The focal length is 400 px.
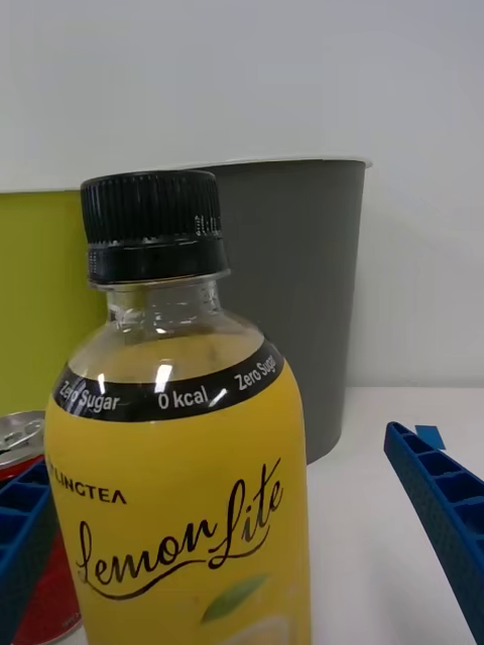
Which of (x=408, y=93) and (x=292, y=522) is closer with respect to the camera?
(x=292, y=522)

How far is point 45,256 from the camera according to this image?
30.1 centimetres

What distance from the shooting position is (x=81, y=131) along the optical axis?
1.363 feet

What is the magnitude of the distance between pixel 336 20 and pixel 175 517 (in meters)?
0.413

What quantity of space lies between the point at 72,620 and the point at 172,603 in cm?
16.6

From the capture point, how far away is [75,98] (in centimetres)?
40.6

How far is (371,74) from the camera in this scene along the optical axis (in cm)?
35.0

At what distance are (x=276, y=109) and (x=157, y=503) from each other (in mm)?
386

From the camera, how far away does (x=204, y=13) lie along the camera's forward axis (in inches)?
14.10

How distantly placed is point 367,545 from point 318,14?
419 millimetres

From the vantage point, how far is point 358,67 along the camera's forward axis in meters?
0.350

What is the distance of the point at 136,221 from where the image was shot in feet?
0.254

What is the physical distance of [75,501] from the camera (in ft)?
0.255

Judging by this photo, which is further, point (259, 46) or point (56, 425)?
point (259, 46)

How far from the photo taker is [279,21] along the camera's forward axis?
0.349 m

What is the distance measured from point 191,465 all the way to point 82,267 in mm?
290

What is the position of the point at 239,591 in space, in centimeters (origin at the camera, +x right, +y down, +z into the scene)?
(0.0, 5.7, 8.3)

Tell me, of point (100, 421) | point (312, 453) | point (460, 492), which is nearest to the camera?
point (100, 421)

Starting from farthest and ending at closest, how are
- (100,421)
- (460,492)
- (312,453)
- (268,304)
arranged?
(312,453)
(268,304)
(460,492)
(100,421)

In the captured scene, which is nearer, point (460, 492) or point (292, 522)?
point (292, 522)

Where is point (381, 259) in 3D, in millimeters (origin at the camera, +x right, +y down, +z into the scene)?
(145, -66, 405)

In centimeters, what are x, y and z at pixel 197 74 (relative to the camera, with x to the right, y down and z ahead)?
(-4.2, -23.9, 37.5)
